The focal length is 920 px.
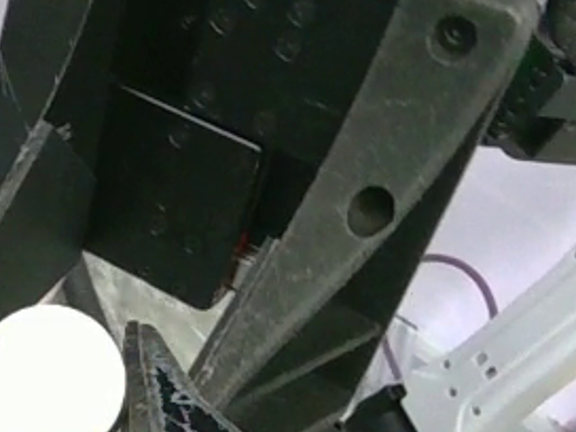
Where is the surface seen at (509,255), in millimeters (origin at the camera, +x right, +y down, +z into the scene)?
(198, 37, 904)

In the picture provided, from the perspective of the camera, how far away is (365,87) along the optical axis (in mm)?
172

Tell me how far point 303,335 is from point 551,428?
0.863 meters

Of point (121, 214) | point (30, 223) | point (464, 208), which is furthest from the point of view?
point (464, 208)

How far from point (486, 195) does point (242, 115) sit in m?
0.703

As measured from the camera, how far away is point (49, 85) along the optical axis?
0.580 ft

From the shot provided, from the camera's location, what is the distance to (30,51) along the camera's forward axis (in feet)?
0.584

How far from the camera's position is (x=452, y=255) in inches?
36.17

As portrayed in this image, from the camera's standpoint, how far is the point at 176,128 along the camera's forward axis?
20.4 cm

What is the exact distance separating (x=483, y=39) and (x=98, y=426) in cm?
10.2

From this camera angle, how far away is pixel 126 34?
0.649ft

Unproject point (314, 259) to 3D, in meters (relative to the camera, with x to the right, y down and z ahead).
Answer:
(0.004, 0.008, 0.171)

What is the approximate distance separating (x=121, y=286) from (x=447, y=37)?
25.10 inches

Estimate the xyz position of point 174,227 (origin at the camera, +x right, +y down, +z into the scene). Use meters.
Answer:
(-0.027, 0.003, 0.217)

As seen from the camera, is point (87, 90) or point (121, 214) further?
point (121, 214)

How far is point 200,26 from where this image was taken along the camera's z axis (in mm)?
195

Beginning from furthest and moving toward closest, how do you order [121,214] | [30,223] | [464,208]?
[464,208]
[121,214]
[30,223]

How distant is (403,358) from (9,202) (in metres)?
0.786

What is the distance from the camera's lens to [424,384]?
0.631m

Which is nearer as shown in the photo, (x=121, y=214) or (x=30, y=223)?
(x=30, y=223)

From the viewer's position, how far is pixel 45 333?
12.1 centimetres

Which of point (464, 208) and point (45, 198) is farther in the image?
point (464, 208)
